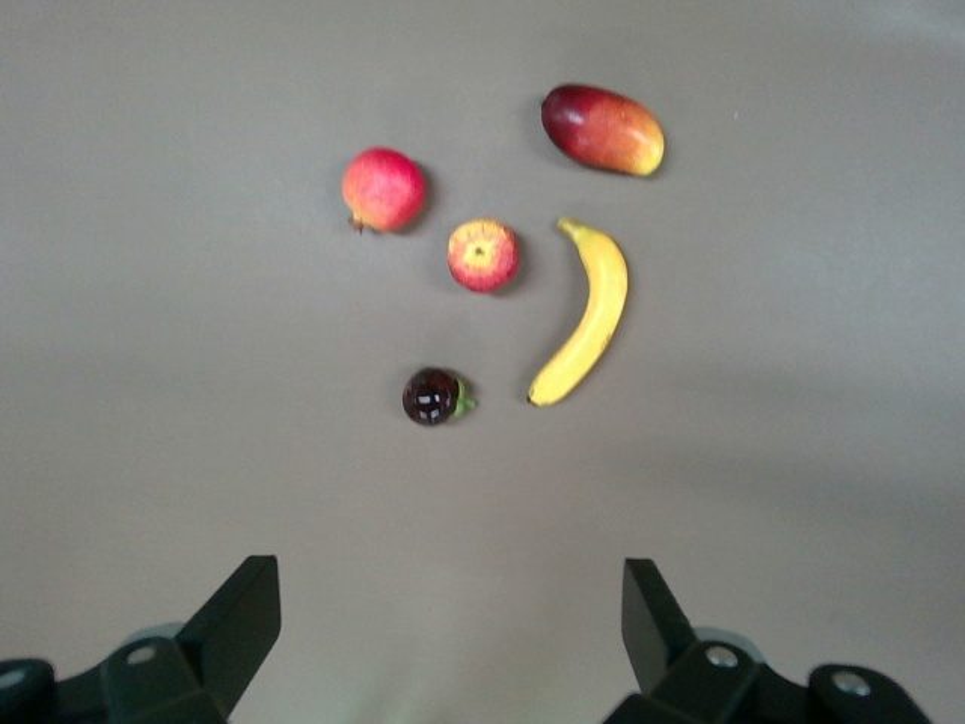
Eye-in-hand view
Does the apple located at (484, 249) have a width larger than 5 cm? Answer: Yep.
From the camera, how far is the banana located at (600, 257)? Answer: The depth is 57.0 cm.
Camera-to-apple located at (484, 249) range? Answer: 55.4 cm.
